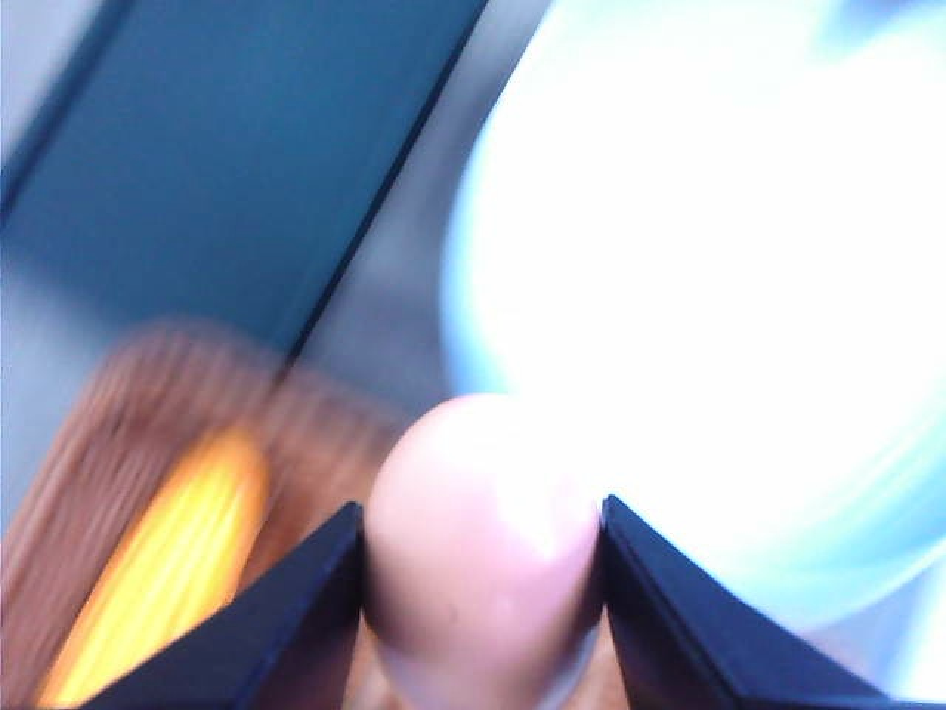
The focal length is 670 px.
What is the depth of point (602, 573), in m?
0.102
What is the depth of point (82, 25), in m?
0.322
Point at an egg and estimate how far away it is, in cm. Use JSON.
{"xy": [484, 595], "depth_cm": 8.9}
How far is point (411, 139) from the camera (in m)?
0.310
